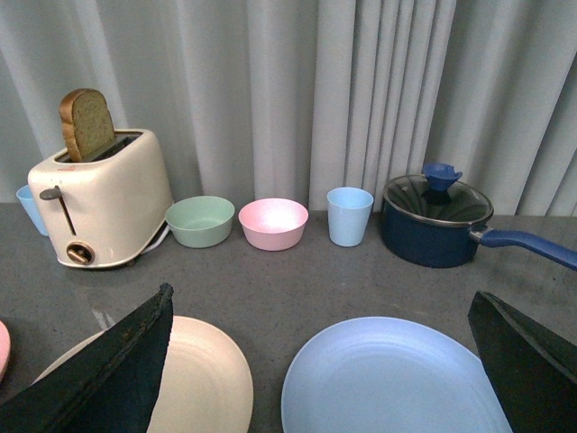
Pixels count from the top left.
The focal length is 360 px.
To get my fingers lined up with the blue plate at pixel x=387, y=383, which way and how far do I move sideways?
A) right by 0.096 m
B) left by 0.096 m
A
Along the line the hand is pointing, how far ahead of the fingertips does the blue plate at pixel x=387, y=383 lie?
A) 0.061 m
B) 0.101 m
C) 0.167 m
C
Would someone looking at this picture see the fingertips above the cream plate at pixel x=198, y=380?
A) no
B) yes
B
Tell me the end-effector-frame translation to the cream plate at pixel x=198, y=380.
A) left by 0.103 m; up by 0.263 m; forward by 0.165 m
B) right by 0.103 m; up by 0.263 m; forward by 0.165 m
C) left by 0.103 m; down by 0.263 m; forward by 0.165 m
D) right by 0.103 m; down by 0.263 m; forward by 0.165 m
C
